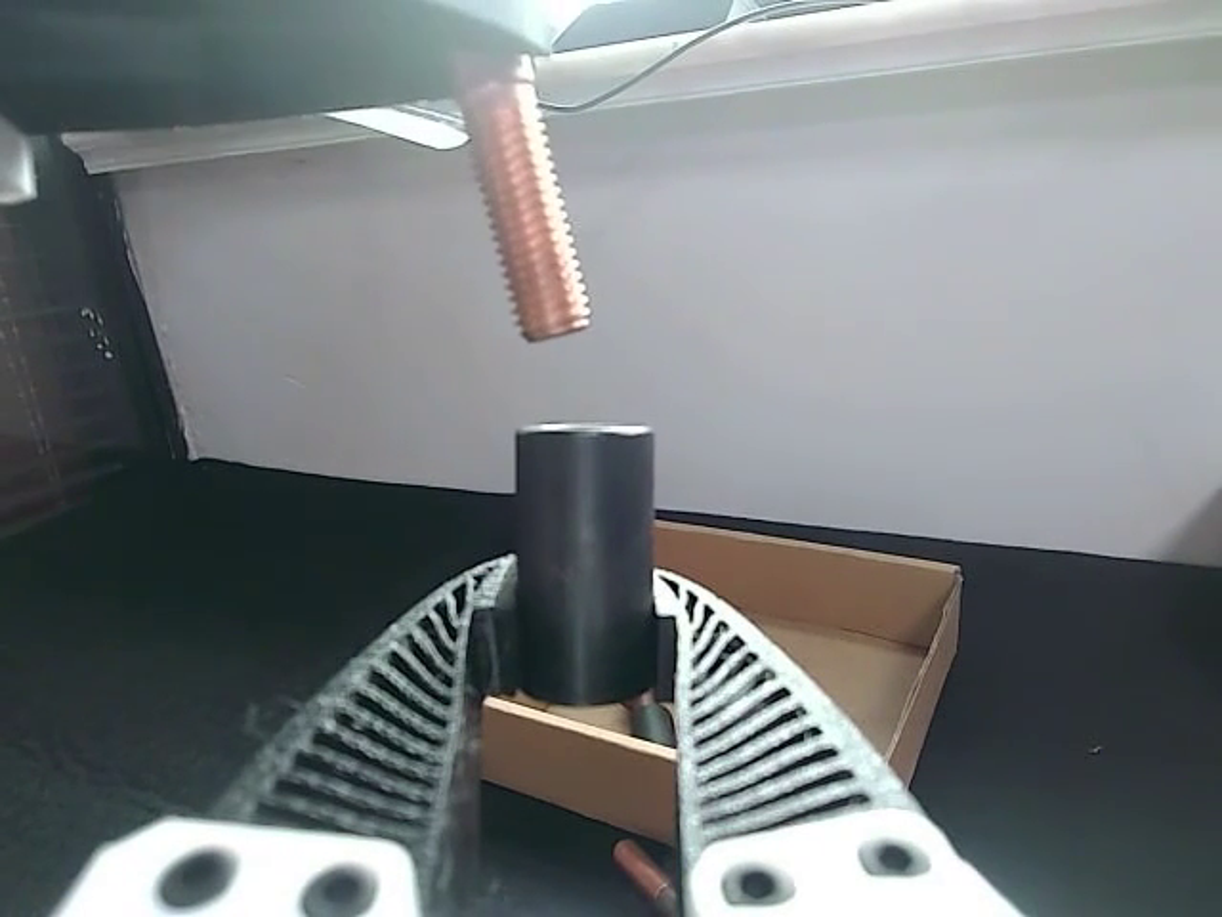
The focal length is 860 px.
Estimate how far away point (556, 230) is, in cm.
11.3
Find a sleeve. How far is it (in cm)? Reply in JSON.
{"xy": [585, 553], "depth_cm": 11.5}
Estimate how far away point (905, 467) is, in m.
0.497
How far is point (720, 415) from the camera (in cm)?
54.3
